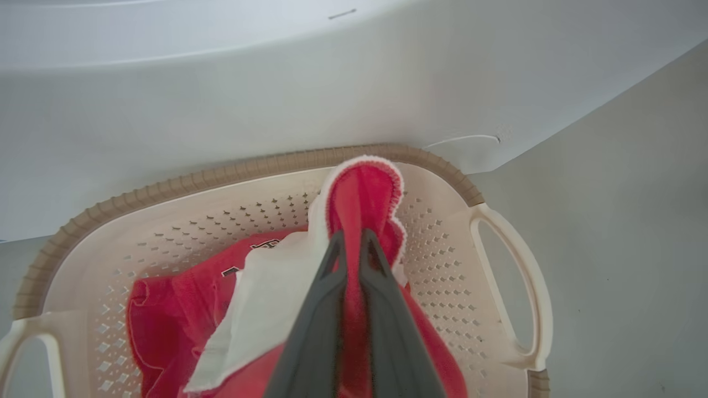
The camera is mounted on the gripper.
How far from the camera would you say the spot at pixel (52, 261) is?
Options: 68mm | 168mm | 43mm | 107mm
168mm
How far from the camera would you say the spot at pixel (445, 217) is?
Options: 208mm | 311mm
208mm
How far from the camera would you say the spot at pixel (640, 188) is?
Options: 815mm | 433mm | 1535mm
433mm
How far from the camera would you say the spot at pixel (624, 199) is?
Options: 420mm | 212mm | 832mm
420mm
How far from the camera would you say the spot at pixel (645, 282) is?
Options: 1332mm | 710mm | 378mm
378mm
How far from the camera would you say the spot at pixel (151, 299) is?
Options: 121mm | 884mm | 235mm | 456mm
235mm
